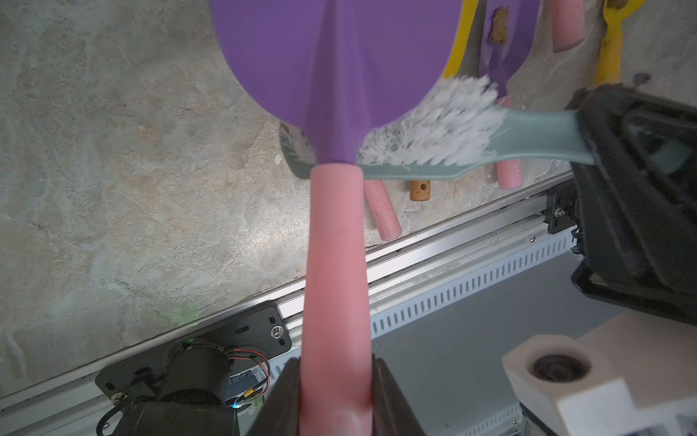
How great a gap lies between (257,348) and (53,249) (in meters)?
0.208

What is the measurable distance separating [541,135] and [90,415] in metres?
0.464

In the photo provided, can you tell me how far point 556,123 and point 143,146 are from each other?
284mm

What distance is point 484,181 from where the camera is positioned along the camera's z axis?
32.4 cm

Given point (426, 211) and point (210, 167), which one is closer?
point (210, 167)

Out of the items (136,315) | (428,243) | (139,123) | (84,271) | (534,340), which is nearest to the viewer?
(534,340)

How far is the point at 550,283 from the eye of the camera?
433 mm

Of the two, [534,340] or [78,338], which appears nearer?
[534,340]

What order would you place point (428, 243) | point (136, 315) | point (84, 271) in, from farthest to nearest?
point (428, 243) → point (136, 315) → point (84, 271)

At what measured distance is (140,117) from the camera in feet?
0.658

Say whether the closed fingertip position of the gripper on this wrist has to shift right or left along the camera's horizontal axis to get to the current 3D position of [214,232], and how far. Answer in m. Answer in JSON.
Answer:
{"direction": "left", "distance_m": 0.126}

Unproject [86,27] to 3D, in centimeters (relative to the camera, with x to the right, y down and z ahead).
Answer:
(-18.1, -13.7, 17.5)

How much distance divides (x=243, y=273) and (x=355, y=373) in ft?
0.763

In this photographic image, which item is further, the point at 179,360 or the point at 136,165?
the point at 179,360

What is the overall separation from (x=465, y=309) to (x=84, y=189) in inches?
19.10

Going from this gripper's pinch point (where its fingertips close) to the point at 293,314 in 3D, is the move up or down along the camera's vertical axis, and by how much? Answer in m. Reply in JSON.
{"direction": "down", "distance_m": 0.048}

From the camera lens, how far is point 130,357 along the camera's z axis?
0.262 m

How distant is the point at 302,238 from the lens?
0.276 meters

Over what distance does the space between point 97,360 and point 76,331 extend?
0.038 meters

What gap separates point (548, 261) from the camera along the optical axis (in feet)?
1.351

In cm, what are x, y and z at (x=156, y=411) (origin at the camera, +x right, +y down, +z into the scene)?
(-16.8, 15.7, 22.4)

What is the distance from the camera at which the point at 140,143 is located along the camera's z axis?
20.6 centimetres

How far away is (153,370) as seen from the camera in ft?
0.869

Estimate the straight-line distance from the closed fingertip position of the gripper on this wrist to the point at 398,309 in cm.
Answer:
27.8

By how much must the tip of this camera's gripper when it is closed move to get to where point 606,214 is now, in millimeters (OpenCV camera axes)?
(130, -57, 23)

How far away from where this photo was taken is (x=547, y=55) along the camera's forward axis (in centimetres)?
28.8

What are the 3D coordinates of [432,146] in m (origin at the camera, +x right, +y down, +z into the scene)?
(0.041, -0.034, 0.108)
